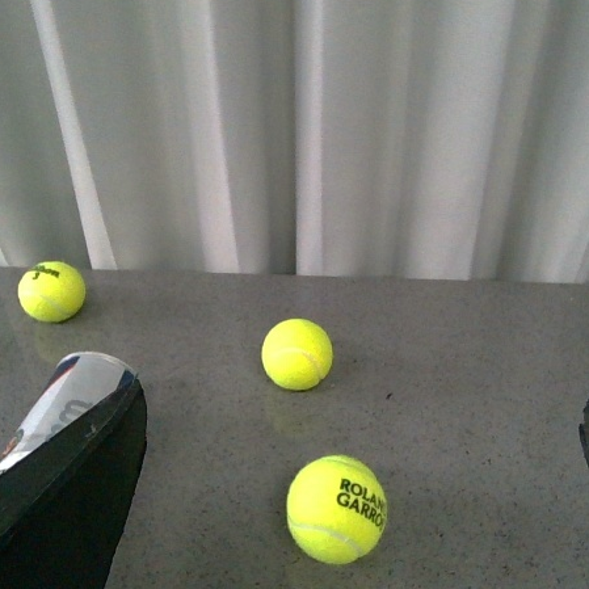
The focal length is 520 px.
Prompt: What's the approach distance from the fingertips to the yellow ball at <336, 507>?
Response: It's 13.5 centimeters.

Prompt: What's the left-right separation from the fingertips to the can at <89, 375>?
Response: Approximately 17.8 centimeters to the left.

Prompt: Give the along-axis distance from the fingertip plane to the can at <89, 375>.
Response: 22.9 centimeters in the pointing direction.

